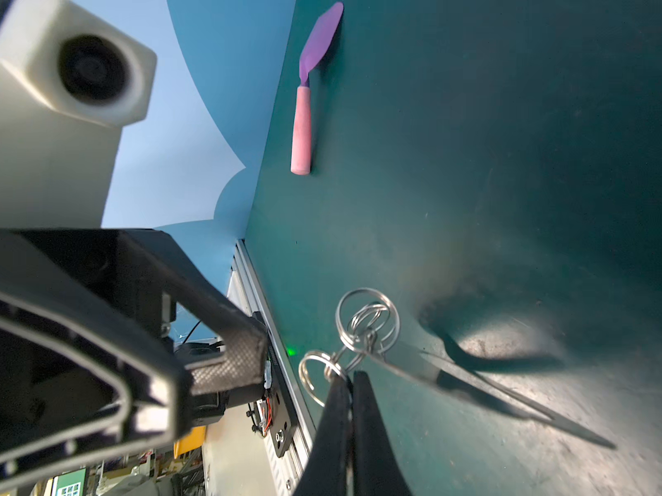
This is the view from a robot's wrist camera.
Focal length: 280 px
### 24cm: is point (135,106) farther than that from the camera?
No

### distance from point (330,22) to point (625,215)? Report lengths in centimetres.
Roughly 35.3cm

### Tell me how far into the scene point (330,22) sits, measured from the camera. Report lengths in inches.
Roughly 12.9in

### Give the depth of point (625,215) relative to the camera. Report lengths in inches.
Roughly 4.5in

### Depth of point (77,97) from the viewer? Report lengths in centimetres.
Roughly 8.9cm

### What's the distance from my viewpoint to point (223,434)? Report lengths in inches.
Roughly 25.6in

